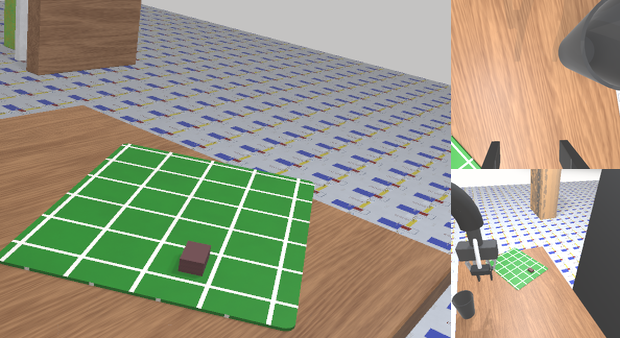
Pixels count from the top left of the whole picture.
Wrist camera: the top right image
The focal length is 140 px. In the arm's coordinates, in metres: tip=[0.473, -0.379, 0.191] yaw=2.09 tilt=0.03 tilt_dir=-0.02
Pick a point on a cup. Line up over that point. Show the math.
Cup: at (605, 42)
Where the gripper would land: (524, 107)
Error right in the image ≈ 0.102 m
Error up in the image ≈ 0.090 m
Image right, in the arm's axes = (cos(yaw), sin(yaw)) = (cos(2.09), sin(2.09)) = (-0.496, 0.868)
Image up, in the arm's axes = (-sin(yaw), cos(yaw)) = (-0.868, -0.496)
Move = error right × image right + error up × image up = 0.102 × (-0.496, 0.868) + 0.090 × (-0.868, -0.496) = (-0.129, 0.044) m
Target = tip + move = (0.473, -0.379) + (-0.129, 0.044) = (0.344, -0.335) m
Length of the move = √((-0.129)² + 0.044²) = 0.136 m
Lined up before moving (within 0.02 m)? 0.136 ≥ 0.02, so no
